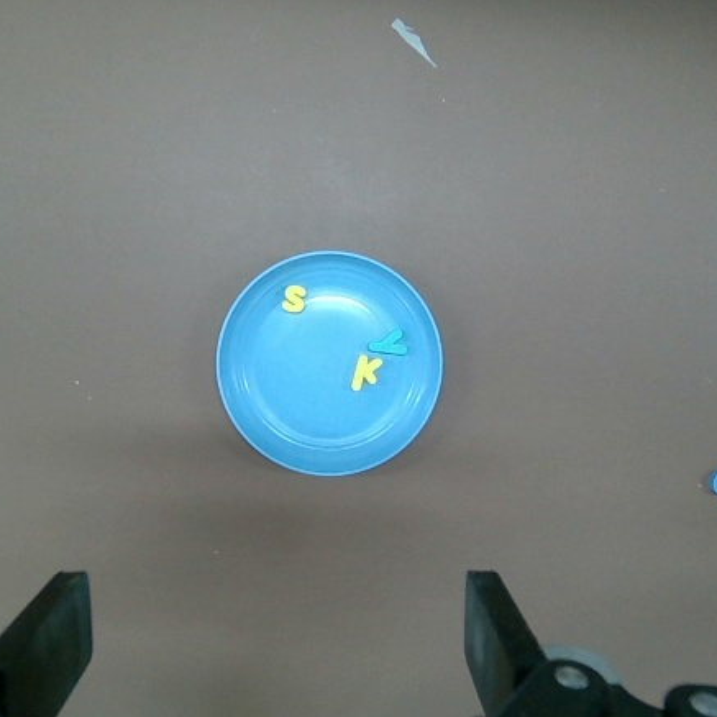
Project the fingertip-to-blue plate near <332, 347> vector onto the approach axis: how long is it? (in millimeters) Format: JSON
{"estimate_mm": 412}
Which direction along the image's vertical axis must the gripper shift to point at the blue plate near <332, 347>? Format: JSON
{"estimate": "up"}
Is the blue plate near <332, 347> rightward of where the gripper currently is? Format: JSON
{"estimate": true}
